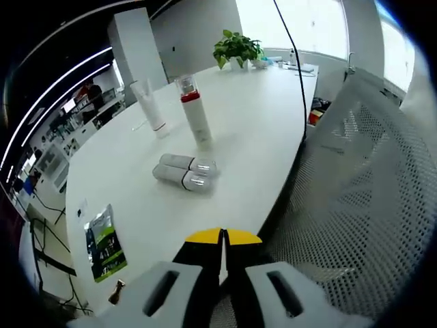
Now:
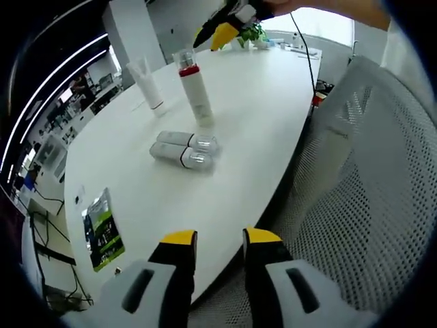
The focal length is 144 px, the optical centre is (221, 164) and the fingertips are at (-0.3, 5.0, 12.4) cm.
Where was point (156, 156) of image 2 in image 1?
[158, 178]
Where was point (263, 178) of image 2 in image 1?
[260, 198]
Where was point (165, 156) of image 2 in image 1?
[167, 178]
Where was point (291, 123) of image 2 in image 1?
[287, 144]
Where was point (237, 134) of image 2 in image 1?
[235, 158]
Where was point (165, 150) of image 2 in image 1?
[167, 173]
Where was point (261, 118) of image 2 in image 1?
[259, 141]
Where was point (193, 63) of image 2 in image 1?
[194, 90]
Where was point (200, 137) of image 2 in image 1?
[200, 160]
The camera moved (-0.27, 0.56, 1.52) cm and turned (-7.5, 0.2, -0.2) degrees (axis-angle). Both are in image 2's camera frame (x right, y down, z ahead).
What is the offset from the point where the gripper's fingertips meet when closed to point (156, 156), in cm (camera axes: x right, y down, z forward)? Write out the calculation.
Same point in image 1: (158, 178)
Lens distortion: small
Corrected for the turn = (158, 178) rotated by (7.5, -0.2, 0.2) degrees = (158, 159)
Disparity in y = 159 − 156 = 3 px, too small to triangulate
Estimated depth ≈ 24.8 cm
Right of the camera ≈ -12.1 cm
Down from the camera ≈ -1.4 cm
From the fingertips = (right, down, depth) − fingertips = (-12.1, -1.4, 24.8) − (-0.3, 5.0, 12.4) = (-11.8, -6.4, 12.4) cm
Between the fingers? no
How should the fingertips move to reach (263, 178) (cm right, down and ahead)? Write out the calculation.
Same point in image 1: (260, 198)
Lens distortion: small
Corrected for the turn = (260, 198) rotated by (7.5, -0.2, 0.2) degrees = (259, 179)
Disparity in x = 259 − 263 = -4 px, too small to triangulate
Estimated depth ≈ 20.0 cm
Right of the camera ≈ 6.1 cm
Down from the camera ≈ 2.0 cm
From the fingertips = (right, down, depth) − fingertips = (6.1, 2.0, 20.0) − (-0.3, 5.0, 12.4) = (6.4, -3.0, 7.6) cm
Between the fingers? no
